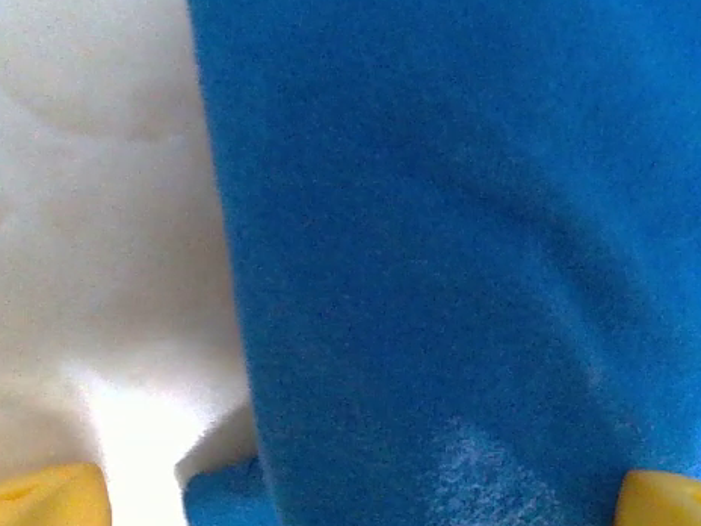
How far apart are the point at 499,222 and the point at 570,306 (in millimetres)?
19

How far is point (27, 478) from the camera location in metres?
0.085

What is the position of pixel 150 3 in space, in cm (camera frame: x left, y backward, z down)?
(2.8, -8.5, -3.7)

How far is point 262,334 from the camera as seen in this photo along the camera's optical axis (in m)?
0.090

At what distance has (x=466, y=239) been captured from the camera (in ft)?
0.305

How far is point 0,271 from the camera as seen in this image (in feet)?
0.278

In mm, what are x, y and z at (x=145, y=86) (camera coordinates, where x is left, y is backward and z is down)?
(30, -87, -26)

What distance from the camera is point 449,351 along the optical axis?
94 millimetres

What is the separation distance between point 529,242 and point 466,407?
28 mm

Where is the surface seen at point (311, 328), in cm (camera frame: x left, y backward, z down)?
(0.6, -9.1, 1.0)

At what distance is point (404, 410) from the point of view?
0.304 ft

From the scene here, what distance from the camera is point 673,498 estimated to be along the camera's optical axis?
0.078 m

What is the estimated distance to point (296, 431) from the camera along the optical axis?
0.299ft

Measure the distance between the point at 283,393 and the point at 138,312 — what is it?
26mm

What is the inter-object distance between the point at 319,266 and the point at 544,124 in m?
0.043

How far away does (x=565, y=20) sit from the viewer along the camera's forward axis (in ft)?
0.310

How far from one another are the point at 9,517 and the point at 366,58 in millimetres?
78

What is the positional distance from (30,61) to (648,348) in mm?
106
